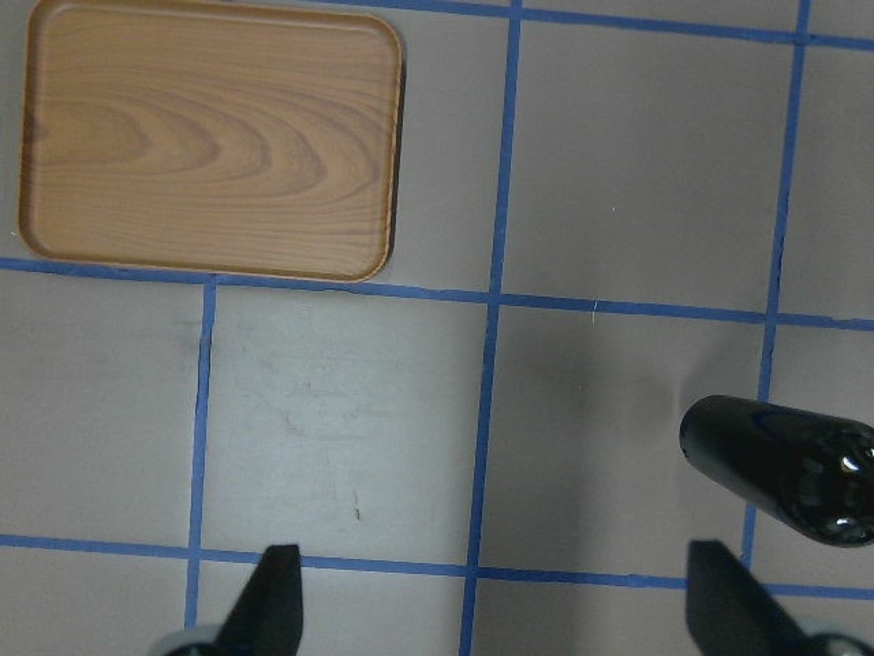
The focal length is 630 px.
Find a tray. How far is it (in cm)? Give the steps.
Location: (205, 135)
Opposite edges: (25, 123), (396, 149)
Size in pixels = sqrt((396 - 25)**2 + (149 - 123)**2) = 372 px
Physical size ~ 30.9 cm
Distance = focal length * physical size / size in pixels = 630 * 30.9 / 372 = 52.3 cm
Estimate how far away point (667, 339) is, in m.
0.545
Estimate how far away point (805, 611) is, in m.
0.562
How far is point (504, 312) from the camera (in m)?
0.541
